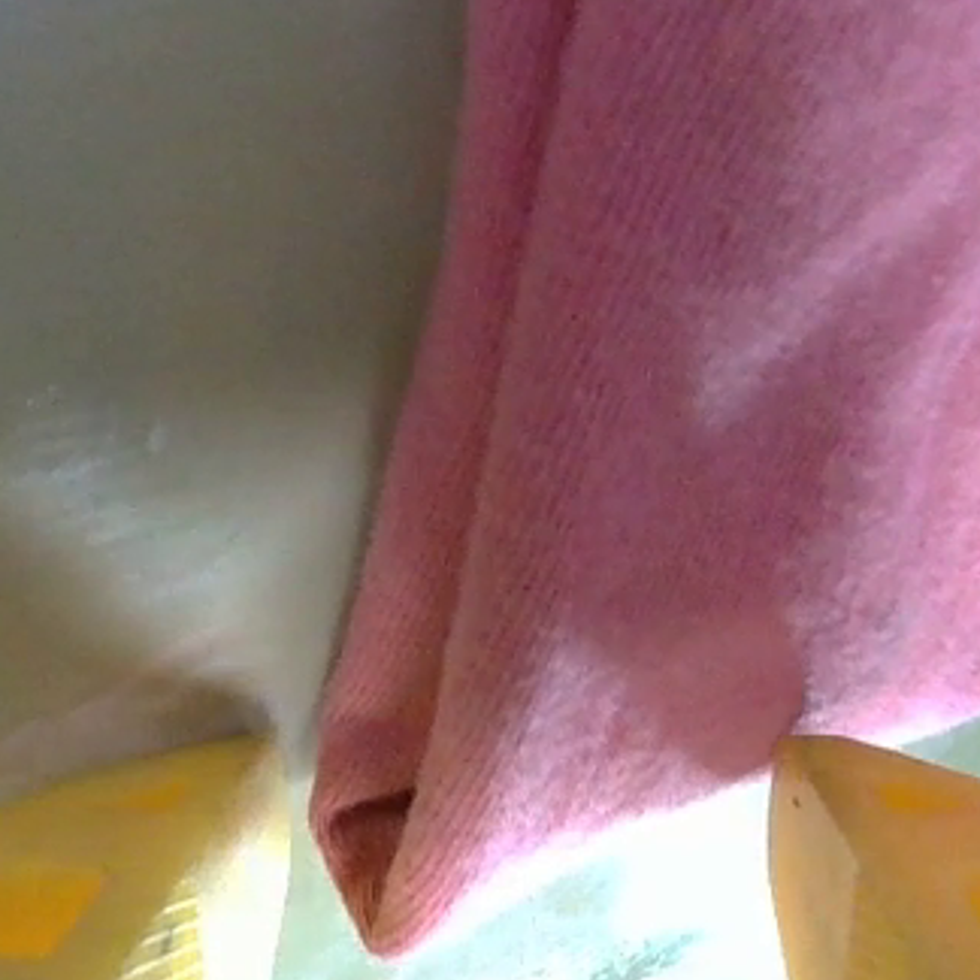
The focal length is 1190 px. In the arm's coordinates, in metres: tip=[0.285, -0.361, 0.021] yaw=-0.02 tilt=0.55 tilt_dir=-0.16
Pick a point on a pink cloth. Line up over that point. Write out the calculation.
Pink cloth: at (957, 310)
Spot straight below the gripper: (524, 718)
Gap right in the image ≈ 0.034 m
Gap up in the image ≈ 0.031 m
Image right, in the arm's axes = (cos(yaw), sin(yaw)) = (cos(-0.02), sin(-0.02)) = (1.000, -0.020)
Image up, in the arm's axes = (-sin(yaw), cos(yaw)) = (0.020, 1.000)
Move = gap right × image right + gap up × image up = 0.034 × (1.000, -0.020) + 0.031 × (0.020, 1.000) = (0.035, 0.030) m
Target = tip + move = (0.285, -0.361) + (0.035, 0.030) = (0.320, -0.331) m
Distance to move = √(0.035² + 0.030²) = 0.046 m
Lined up already (within 0.02 m)? 0.046 ≥ 0.02, so no
